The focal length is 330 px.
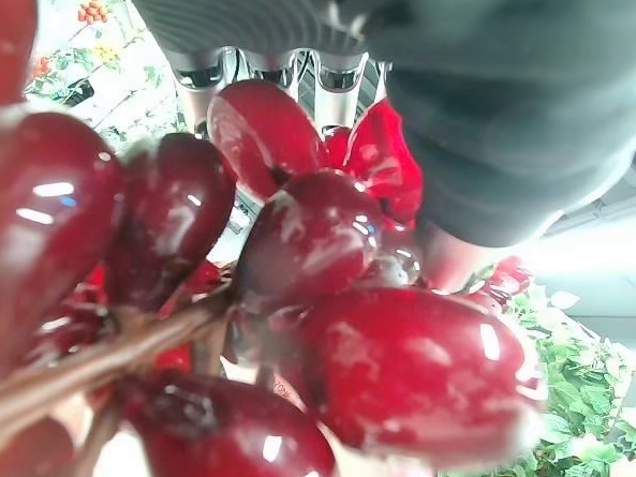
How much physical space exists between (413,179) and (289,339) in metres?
0.06

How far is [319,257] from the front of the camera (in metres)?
0.08

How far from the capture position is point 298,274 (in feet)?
0.26

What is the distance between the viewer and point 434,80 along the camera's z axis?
0.07 metres

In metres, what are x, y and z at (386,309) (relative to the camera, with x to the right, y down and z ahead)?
(0.016, 0.016, 0.075)

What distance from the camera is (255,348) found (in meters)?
0.09

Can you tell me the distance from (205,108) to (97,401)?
0.341 feet

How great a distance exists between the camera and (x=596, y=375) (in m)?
0.57

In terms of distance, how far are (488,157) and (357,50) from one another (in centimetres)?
6.9

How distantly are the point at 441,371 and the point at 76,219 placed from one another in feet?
0.27

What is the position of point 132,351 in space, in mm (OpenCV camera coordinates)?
(-44, 27, 79)

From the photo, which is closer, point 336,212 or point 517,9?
point 517,9

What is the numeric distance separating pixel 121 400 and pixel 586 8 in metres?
0.11

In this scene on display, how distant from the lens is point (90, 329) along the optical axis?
80mm

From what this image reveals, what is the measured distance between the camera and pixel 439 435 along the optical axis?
0.227ft

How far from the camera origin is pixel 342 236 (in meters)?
0.08

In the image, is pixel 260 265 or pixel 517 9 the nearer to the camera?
pixel 517 9

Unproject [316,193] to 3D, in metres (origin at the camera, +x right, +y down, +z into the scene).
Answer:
(0.000, -0.011, 0.082)

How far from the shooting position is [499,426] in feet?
0.23

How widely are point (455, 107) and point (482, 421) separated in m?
0.07

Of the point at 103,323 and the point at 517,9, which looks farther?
the point at 103,323
